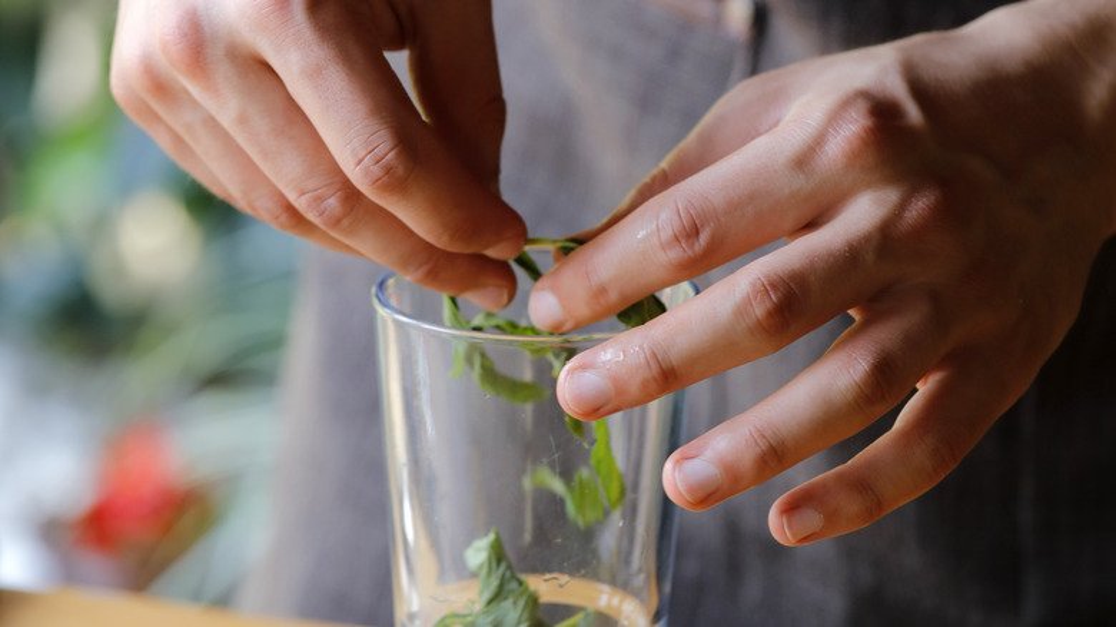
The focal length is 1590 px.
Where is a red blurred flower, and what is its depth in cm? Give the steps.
Location: (135, 493)
Edges: (109, 551), (163, 427)
Size in the image = √((163 - 109)² + (551 - 427)²) = 135 px
Real size ≈ 9.5 cm
Depth = focal length · real size / size in the image = 1590 · 9.5 / 135 = 111.9 cm
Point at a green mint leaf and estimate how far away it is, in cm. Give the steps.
Location: (485, 362)
Edges: (442, 301), (524, 402)
Size in the image = √((524 - 442)² + (402 - 301)²) = 130 px
Real size ≈ 3.1 cm
Depth = focal length · real size / size in the image = 1590 · 3.1 / 130 = 37.9 cm
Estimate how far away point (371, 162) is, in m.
0.393
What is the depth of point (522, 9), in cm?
61.1
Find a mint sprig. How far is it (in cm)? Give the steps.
Location: (534, 392)
Edges: (514, 261), (600, 518)
Size in the image = √((600 - 514)² + (518 - 261)²) = 271 px
Real size ≈ 6.7 cm
Depth = focal length · real size / size in the image = 1590 · 6.7 / 271 = 39.3 cm
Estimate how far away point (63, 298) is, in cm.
117.1
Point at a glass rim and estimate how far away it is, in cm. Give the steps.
Location: (484, 334)
Edges: (378, 311), (693, 297)
Size in the image = √((693 - 378)² + (311 - 297)²) = 315 px
Real size ≈ 7.9 cm
Depth = focal length · real size / size in the image = 1590 · 7.9 / 315 = 39.9 cm
